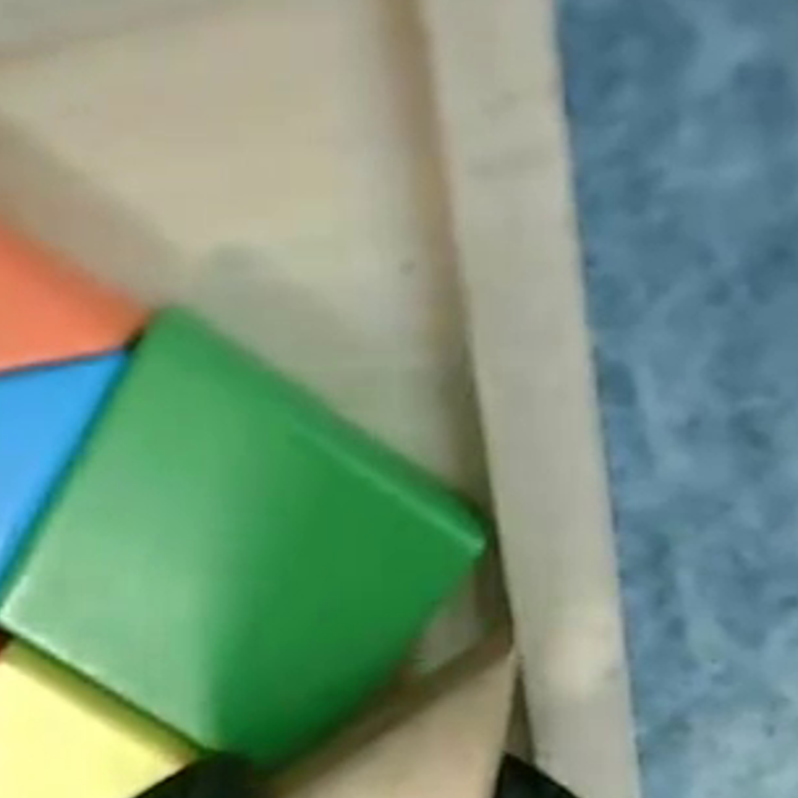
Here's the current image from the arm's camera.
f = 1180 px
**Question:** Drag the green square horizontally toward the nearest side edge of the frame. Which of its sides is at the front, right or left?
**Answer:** left

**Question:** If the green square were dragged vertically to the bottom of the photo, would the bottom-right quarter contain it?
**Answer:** no

